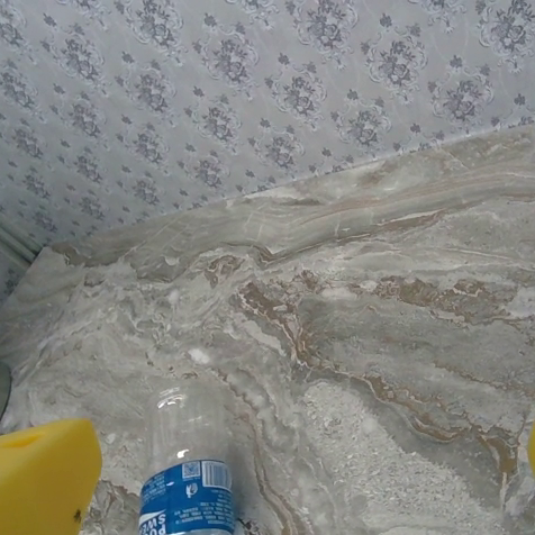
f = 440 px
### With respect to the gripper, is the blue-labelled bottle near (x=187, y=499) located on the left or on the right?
Going by the photo, left.

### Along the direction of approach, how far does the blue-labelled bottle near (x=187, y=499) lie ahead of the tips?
126 mm ahead.

